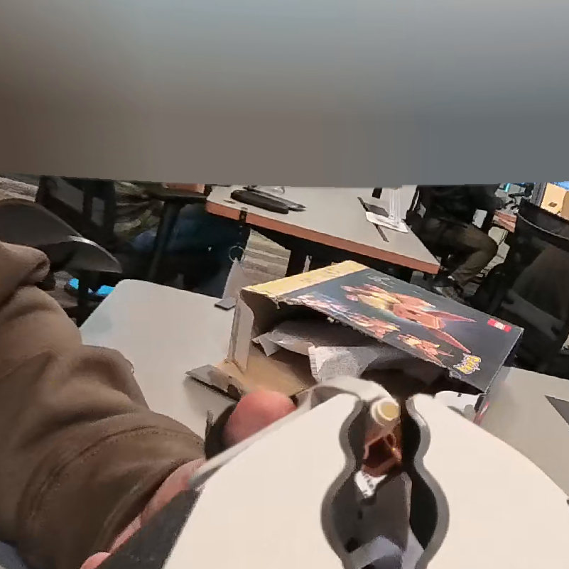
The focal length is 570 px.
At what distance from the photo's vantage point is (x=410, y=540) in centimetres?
14.9

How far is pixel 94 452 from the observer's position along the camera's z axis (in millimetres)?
299

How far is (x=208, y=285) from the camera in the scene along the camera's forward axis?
2.283 meters

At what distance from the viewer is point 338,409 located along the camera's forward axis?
0.378ft

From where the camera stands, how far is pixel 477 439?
10.2 centimetres
